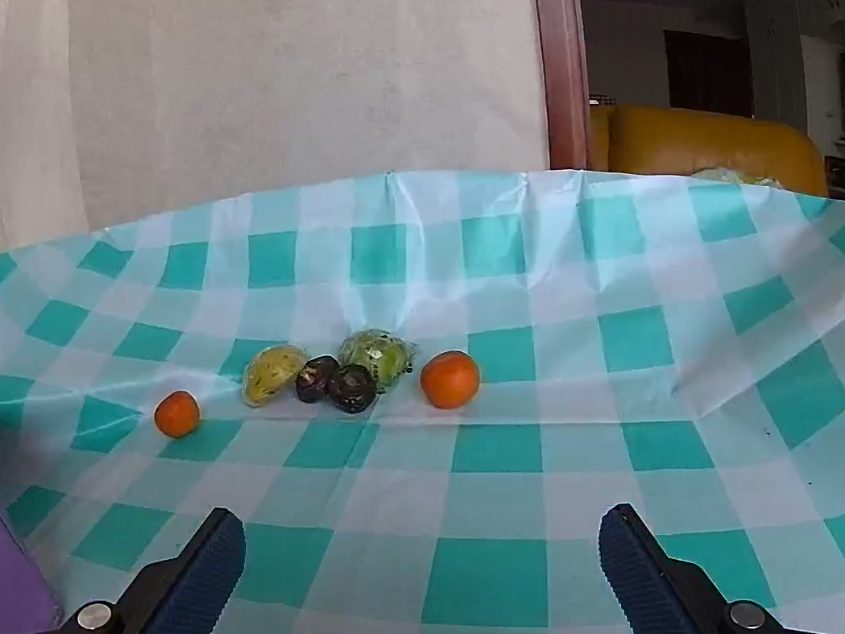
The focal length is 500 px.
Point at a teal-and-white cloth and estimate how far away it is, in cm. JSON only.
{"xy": [822, 395], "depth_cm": 24.1}
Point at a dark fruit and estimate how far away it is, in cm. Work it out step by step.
Position in the image: (311, 380)
Opposite edges: (303, 401), (325, 355)
Apparent size = sqrt((325 - 303)^2 + (401 - 355)^2) = 51 px
True size ≈ 4.2 cm
Depth = focal length * true size / apparent size = 500 * 4.2 / 51 = 41.2 cm
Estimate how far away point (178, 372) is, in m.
0.417
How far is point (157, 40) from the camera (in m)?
0.766
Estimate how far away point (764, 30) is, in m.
2.213
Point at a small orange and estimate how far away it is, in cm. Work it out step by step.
Position in the image: (450, 376)
Opposite edges: (425, 395), (475, 364)
Apparent size = sqrt((475 - 425)^2 + (395 - 364)^2) = 59 px
True size ≈ 4.4 cm
Depth = focal length * true size / apparent size = 500 * 4.4 / 59 = 37.3 cm
